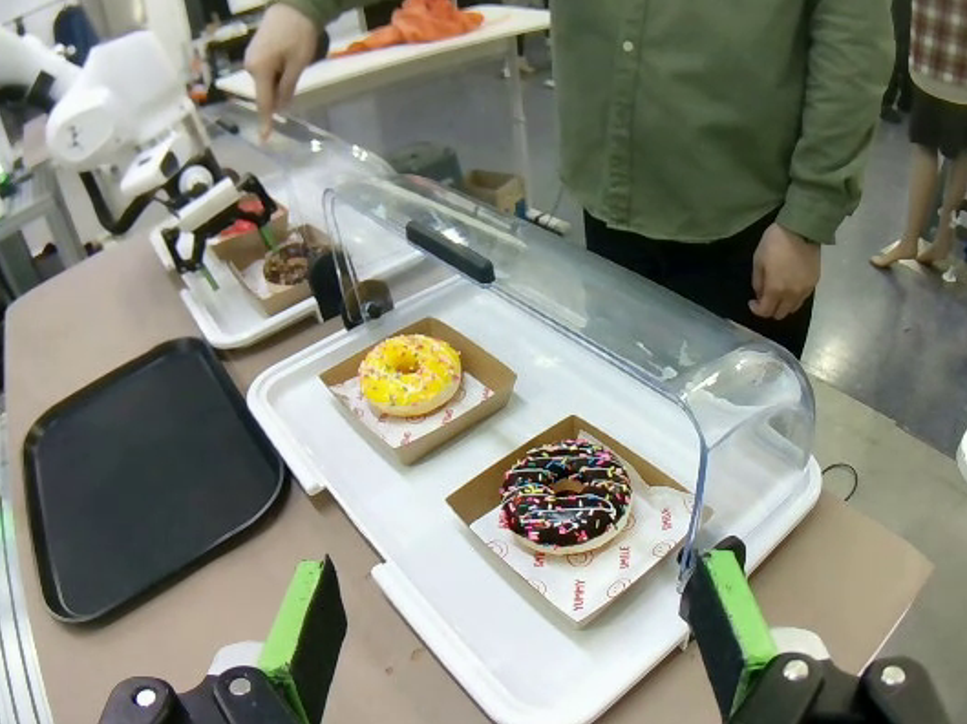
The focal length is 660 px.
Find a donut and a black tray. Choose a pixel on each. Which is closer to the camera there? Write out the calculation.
Donut: pixel (567, 492), depth ≈ 45.6 cm
Black tray: pixel (152, 467), depth ≈ 55.4 cm
Compare the depths: 45.6 < 55.4
Closer to the camera: donut
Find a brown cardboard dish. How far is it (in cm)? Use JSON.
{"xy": [490, 373], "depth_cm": 59.4}
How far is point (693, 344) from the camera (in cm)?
37.2
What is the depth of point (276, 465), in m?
0.544
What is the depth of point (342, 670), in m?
0.394
